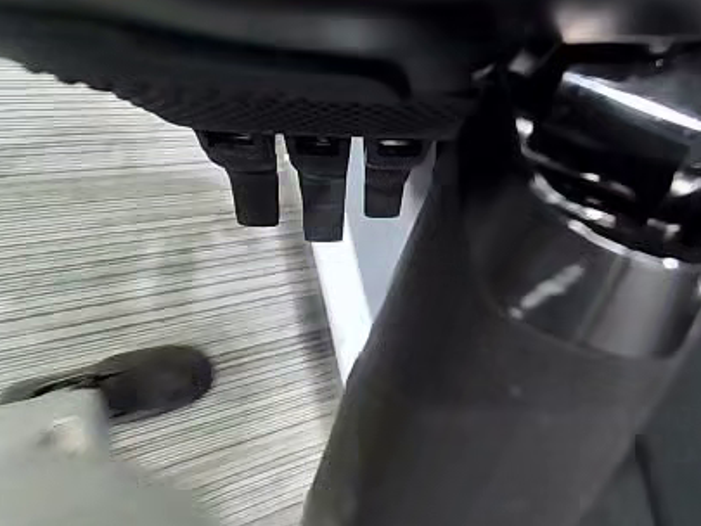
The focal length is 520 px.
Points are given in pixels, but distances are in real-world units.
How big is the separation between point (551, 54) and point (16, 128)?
0.662 metres

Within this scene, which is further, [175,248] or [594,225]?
[175,248]

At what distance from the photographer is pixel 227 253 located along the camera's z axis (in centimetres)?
65.1

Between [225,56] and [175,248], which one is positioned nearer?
[225,56]

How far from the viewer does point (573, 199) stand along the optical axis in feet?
0.220

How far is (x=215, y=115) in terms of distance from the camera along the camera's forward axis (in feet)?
0.265

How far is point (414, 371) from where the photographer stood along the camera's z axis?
90 mm

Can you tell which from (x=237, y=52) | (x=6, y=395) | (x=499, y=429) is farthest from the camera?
(x=6, y=395)

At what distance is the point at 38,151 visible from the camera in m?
0.591

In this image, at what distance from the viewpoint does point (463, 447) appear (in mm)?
91

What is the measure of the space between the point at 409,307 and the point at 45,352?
0.595 m

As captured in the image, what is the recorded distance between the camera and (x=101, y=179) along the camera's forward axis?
1.997ft

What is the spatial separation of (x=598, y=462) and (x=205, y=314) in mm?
588

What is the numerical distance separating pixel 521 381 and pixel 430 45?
0.166 feet

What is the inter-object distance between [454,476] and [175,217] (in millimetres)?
590

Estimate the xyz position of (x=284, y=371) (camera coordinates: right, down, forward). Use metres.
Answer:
(-0.081, 0.134, 0.666)

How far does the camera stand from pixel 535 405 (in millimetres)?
81

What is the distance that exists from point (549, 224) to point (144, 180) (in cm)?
62.4

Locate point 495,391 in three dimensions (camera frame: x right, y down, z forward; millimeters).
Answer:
(23, 20, 82)

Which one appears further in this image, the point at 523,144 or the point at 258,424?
the point at 258,424

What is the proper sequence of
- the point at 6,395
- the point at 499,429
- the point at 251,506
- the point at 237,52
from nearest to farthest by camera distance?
the point at 237,52, the point at 499,429, the point at 6,395, the point at 251,506

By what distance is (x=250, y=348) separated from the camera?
653 millimetres

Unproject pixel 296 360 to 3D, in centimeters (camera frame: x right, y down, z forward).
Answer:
(-6.7, 12.2, 67.3)
